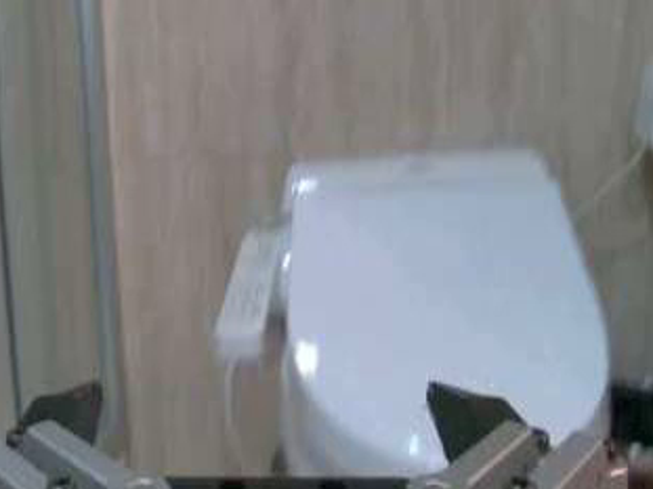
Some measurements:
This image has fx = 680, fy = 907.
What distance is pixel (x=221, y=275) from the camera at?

Roughly 1325 mm.

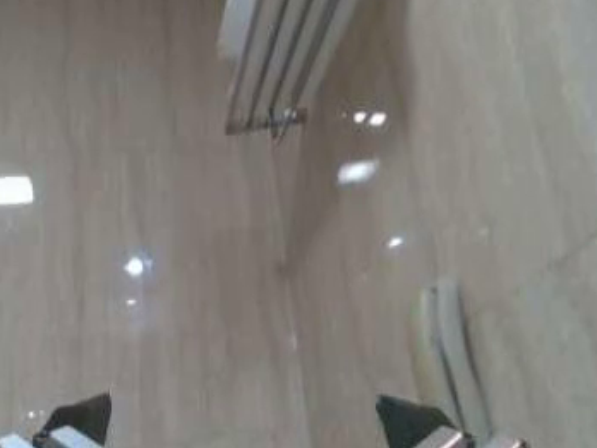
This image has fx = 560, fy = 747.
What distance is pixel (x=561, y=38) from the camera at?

Roughly 629 mm.

